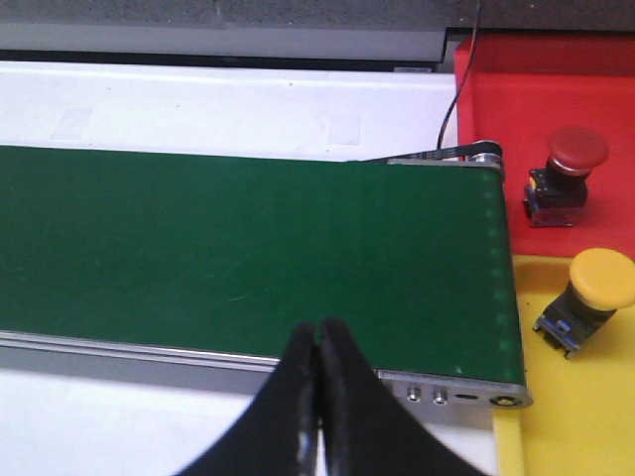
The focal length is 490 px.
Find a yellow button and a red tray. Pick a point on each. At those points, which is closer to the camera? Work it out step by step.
Yellow button: pixel (595, 288), depth ≈ 27.3 cm
Red tray: pixel (536, 80), depth ≈ 48.4 cm
Compare the depths: 27.3 < 48.4
Closer to the camera: yellow button
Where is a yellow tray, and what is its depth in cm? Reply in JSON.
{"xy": [585, 417], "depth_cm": 30.3}
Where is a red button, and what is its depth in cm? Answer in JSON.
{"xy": [571, 160], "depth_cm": 32.7}
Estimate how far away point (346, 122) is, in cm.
47.5
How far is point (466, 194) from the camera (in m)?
0.324
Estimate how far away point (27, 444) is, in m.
0.323
